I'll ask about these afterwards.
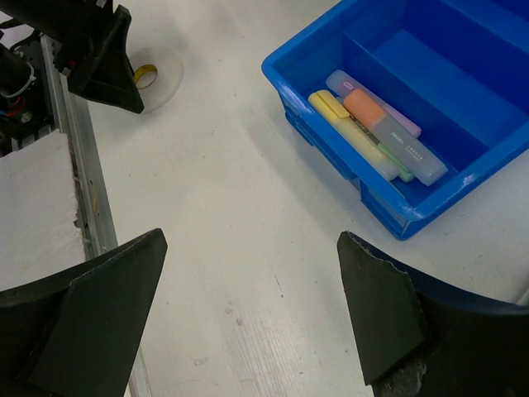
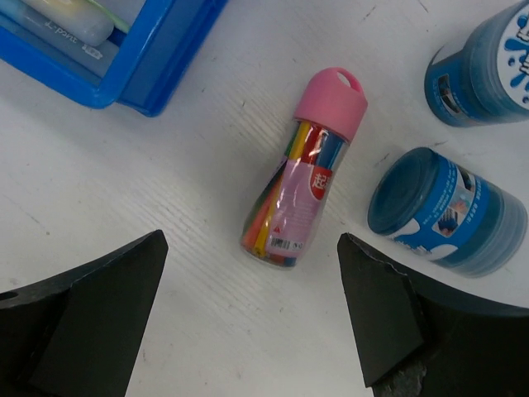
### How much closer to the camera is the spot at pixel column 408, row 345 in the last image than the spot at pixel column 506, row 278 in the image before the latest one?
0.184 m.

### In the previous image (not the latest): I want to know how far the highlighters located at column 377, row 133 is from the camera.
0.300 m.

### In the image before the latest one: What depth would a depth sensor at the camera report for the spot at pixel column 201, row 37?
0.455 m.

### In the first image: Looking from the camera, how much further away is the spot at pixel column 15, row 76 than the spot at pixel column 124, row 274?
0.372 m.

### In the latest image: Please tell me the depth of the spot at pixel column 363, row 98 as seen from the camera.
0.198 m.

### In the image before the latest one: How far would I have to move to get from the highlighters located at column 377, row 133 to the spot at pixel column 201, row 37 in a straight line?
0.301 m.

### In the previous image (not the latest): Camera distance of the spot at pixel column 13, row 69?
0.475 m.

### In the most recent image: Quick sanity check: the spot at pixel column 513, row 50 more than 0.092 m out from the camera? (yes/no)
Yes.

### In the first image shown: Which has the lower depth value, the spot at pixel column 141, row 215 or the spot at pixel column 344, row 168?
The spot at pixel column 344, row 168.

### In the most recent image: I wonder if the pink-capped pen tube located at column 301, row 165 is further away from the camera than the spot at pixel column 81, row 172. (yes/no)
No.

